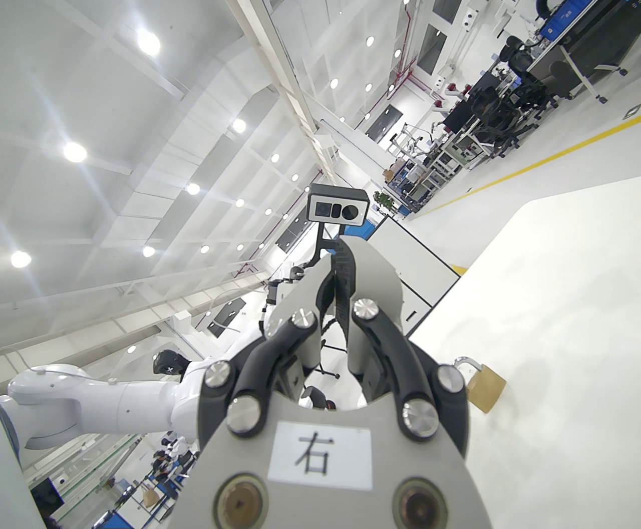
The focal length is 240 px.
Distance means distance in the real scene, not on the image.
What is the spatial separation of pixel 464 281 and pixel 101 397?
2.320 feet

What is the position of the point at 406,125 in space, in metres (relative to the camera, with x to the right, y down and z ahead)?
(2.090, -2.828, 5.571)

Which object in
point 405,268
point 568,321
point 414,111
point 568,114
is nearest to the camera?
point 568,321

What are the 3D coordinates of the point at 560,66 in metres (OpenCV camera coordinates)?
(2.607, -1.917, 2.283)

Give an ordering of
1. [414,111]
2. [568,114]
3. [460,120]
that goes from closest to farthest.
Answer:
[568,114] → [460,120] → [414,111]

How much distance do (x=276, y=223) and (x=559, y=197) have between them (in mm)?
6074

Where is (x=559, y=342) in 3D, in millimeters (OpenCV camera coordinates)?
(255, 102, 230)

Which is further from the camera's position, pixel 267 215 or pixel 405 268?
pixel 267 215

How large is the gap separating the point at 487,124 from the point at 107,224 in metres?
5.59

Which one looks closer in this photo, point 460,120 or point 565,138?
point 565,138

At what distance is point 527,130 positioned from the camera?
10.714ft

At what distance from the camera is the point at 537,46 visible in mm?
2467

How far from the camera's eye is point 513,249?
425 millimetres

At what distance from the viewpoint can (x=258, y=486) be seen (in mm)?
46

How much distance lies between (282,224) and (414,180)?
336.4 cm

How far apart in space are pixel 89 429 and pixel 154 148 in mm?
3476

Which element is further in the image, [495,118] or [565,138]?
[495,118]

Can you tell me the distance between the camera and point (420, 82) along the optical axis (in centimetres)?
548.8

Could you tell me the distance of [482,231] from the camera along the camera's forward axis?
2384 mm

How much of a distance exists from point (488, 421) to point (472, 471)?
53 millimetres

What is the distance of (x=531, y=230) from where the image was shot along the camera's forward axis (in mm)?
409

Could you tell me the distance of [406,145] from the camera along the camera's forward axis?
5.61m

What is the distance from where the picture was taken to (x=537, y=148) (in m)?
2.56
